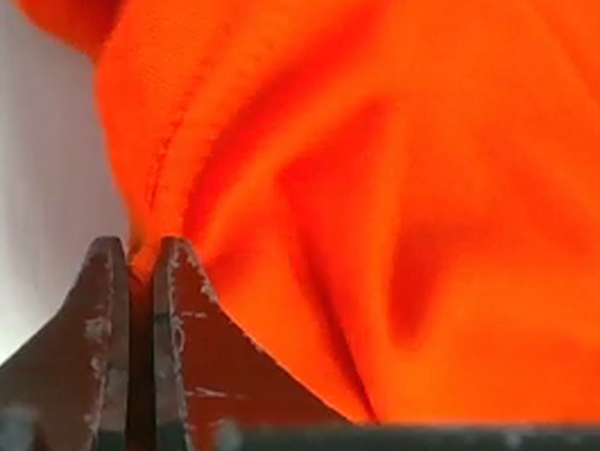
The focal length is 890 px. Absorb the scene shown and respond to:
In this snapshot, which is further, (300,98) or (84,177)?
(84,177)

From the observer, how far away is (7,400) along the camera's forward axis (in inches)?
3.16

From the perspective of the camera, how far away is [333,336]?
18.6cm

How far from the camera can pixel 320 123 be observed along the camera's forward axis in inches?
6.76

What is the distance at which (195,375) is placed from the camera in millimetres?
89

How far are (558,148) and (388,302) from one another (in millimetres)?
58

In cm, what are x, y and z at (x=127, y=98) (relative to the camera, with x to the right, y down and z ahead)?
(-3.0, -2.2, 14.9)

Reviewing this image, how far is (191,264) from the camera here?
0.421 ft

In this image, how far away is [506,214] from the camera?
0.660 ft

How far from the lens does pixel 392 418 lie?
19.3 cm

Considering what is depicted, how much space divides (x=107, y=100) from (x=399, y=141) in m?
0.06

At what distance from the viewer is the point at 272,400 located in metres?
0.09

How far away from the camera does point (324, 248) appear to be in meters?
0.18

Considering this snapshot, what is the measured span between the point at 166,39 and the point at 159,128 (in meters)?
0.01

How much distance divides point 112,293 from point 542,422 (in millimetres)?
140

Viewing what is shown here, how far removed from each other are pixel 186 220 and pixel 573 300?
0.302 ft

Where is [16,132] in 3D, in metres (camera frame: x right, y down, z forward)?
(-0.063, -0.021, 0.191)

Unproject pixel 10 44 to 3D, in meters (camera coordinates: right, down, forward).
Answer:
(-0.063, -0.039, 0.184)

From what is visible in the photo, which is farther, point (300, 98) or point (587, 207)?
point (587, 207)

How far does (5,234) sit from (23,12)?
0.168ft
